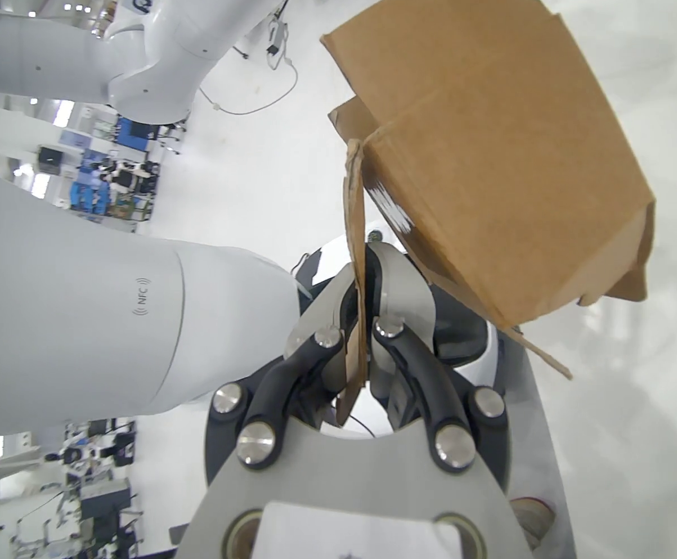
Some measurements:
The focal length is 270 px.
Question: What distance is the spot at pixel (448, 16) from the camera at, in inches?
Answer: 2.8 in

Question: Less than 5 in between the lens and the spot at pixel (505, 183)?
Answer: Yes

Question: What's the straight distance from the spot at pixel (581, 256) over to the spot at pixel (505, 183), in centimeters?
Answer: 3.3 cm

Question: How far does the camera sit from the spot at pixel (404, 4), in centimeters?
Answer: 7.2 cm

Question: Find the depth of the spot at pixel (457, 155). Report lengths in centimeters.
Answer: 7.5 cm

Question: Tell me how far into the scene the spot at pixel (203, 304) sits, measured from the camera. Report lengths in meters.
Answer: 0.321 m

